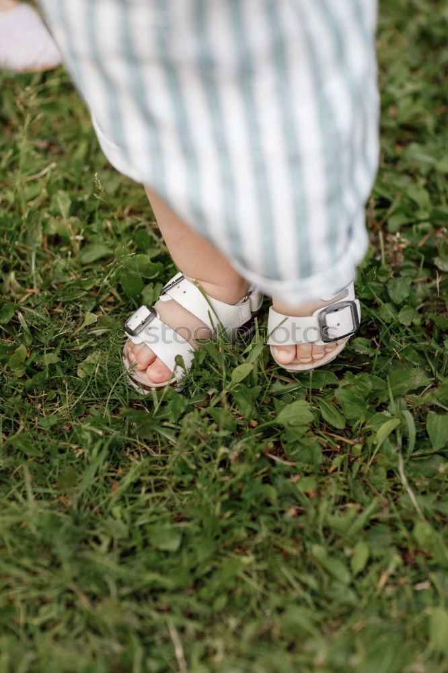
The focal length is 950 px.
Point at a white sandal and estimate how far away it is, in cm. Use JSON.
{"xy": [171, 339], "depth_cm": 71.6}
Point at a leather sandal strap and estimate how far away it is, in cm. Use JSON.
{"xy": [207, 305], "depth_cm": 71.2}
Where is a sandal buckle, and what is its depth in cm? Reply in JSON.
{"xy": [330, 327], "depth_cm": 69.8}
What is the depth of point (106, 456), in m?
0.68
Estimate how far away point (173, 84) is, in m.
0.53
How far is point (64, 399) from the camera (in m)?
0.71
